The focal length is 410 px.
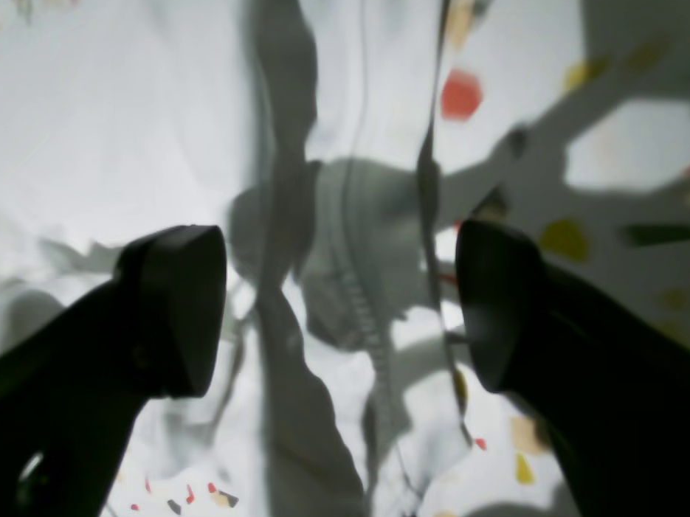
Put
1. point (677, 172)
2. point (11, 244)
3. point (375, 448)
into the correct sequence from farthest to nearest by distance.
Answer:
point (11, 244), point (375, 448), point (677, 172)

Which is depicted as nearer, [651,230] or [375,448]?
[651,230]

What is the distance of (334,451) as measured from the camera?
15.4 cm

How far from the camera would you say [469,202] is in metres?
0.122

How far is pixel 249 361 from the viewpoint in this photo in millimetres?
162

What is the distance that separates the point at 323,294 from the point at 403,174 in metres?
0.050

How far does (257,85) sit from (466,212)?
0.276ft

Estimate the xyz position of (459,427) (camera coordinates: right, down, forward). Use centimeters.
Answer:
(3.7, 5.5, 13.3)

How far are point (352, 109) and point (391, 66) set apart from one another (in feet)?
0.056

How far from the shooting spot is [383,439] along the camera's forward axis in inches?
5.70

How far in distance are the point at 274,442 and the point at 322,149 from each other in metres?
0.118

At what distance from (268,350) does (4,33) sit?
0.675ft

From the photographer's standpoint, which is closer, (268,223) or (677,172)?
(677,172)

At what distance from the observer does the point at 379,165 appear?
130 millimetres

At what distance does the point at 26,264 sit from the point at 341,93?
19.0 cm

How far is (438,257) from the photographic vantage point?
0.128 metres

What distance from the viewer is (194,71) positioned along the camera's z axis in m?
0.152

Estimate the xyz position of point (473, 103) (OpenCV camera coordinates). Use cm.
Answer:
(3.7, -4.5, 11.8)

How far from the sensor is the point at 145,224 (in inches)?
6.47

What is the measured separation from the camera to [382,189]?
13.0 centimetres

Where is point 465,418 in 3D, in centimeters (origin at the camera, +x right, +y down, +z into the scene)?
(3.9, 5.2, 13.2)

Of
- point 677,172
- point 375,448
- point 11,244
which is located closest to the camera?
point 677,172

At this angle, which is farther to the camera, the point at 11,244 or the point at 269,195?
the point at 11,244
